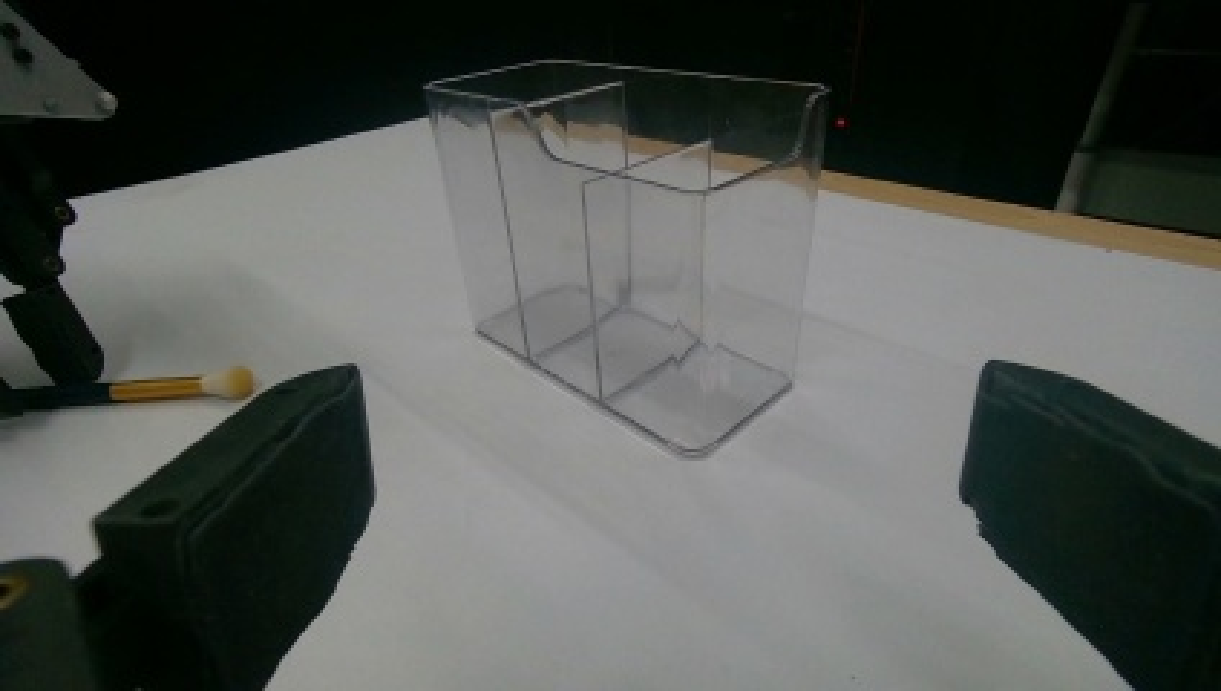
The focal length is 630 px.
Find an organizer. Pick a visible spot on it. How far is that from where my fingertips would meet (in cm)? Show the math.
Where the fingertips would meet: pixel (659, 381), depth ≈ 11.2 cm
Organizer: pixel (603, 148), depth ≈ 23.5 cm
Ahead = object depth − fingertip depth = 23.5 − 11.2 = 12.3 cm
Right of the fingertips ≈ -1.1 cm
Down from the fingertips ≈ -8.0 cm
Straight-line distance = √(ahead² + right² + down²) = √(12.3² + (-1.1)² + (-8.0)²) = 14.7 cm
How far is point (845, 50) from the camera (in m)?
1.819
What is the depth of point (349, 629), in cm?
15.3
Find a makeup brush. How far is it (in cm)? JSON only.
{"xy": [223, 384], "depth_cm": 23.5}
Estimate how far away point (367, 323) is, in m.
0.285
